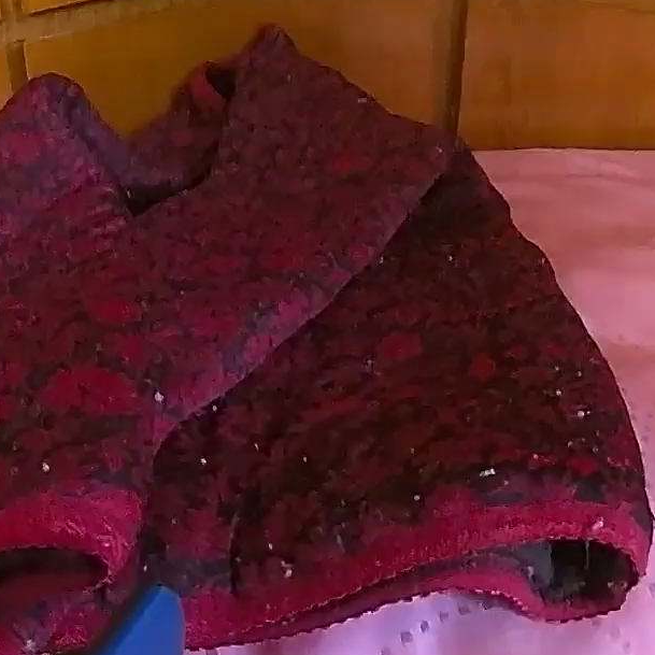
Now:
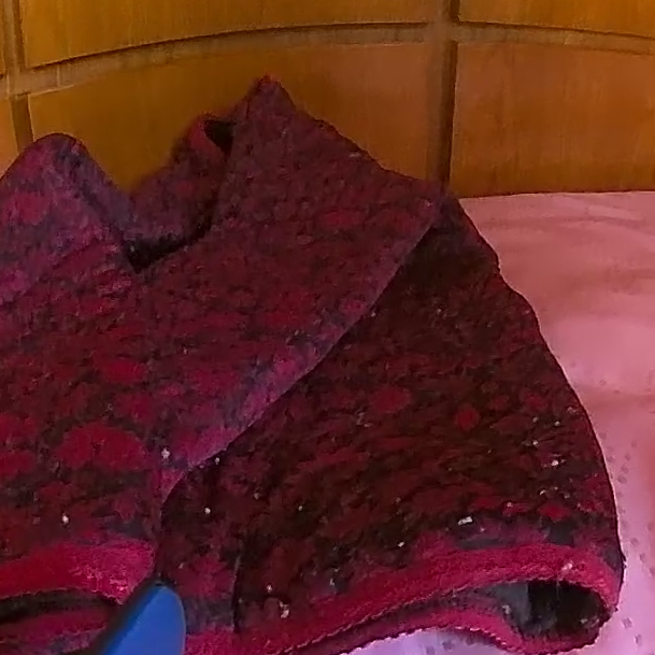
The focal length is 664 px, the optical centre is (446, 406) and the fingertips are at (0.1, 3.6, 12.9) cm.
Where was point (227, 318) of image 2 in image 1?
[227, 261]
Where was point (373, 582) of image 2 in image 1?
[385, 540]
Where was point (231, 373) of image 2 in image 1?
[230, 316]
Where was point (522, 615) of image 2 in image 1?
[544, 578]
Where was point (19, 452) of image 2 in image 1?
[1, 397]
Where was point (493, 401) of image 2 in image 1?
[510, 350]
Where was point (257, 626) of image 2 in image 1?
[257, 588]
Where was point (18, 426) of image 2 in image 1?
[0, 371]
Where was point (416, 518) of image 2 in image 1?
[433, 471]
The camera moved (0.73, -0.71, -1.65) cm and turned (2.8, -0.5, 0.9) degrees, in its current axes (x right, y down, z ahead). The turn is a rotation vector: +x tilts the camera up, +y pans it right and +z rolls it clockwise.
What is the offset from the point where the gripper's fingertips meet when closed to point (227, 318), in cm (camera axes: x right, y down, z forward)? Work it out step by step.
Same point in image 1: (227, 261)
Lens distortion: too large to triangulate
Estimated depth ≈ 29.0 cm
Right of the camera ≈ -10.0 cm
Down from the camera ≈ -4.0 cm
From the fingertips = (right, down, depth) - fingertips = (-10.0, -4.0, 29.0) - (0.1, 3.6, 12.9) = (-10.1, -7.6, 16.1) cm
Would the fingertips close on that exact spot? no
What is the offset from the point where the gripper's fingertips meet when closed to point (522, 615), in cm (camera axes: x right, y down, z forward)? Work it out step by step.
Same point in image 1: (544, 578)
Lens distortion: small
With the camera's turn undone = (544, 578) rotated by (-2.8, 0.5, -0.9) degrees = (554, 612)
Parallax in x = 554 - 522 = 32 px
Pixels from centre = 554 - 446 = 108 px
Depth = (focal length * move right - pixels from centre * move ahead) / parallax = (664 * 0.73 - 108 * (-1.65)) / 32 = (484.72 - (-178.2)) / 32 = 662.92 / 32 = 20.7 cm
Right of the camera ≈ 2.5 cm
Down from the camera ≈ 6.8 cm
From the fingertips = (right, down, depth) - fingertips = (2.5, 6.8, 20.7) - (0.1, 3.6, 12.9) = (2.4, 3.2, 7.8) cm
Would the fingertips close on that exact spot? no
